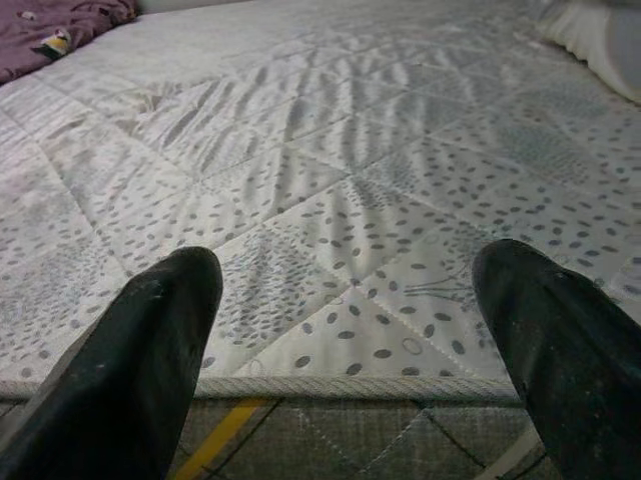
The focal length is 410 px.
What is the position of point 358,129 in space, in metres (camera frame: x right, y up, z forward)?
(0.037, 0.116, 0.425)

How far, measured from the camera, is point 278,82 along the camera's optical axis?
579mm

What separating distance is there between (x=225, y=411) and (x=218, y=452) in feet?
0.07

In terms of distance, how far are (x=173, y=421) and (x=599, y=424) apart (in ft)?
0.23

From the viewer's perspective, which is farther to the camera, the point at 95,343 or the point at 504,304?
the point at 504,304

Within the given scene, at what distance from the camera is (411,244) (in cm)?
27.2

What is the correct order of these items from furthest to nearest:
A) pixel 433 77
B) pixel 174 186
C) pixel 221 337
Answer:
pixel 433 77, pixel 174 186, pixel 221 337

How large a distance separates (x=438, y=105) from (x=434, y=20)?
1.397 feet

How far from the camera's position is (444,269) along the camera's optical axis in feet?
0.82

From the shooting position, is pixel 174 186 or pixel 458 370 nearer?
pixel 458 370

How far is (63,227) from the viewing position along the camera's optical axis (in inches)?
13.65

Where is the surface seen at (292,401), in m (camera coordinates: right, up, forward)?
(-0.015, -0.079, 0.200)

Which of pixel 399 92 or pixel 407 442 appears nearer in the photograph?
pixel 407 442

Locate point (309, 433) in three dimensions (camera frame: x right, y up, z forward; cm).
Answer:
(-0.6, -9.5, 19.9)

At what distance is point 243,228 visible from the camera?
0.31 metres

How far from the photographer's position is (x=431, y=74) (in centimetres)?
53.6

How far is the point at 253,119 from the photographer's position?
479mm

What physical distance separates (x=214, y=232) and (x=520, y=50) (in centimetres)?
52.5

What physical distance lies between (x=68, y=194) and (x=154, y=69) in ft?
1.41

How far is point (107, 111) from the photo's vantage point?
579 millimetres

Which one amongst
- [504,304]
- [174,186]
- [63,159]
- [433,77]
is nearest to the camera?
[504,304]

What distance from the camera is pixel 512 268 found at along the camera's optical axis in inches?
3.37

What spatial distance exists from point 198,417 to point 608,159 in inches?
14.18
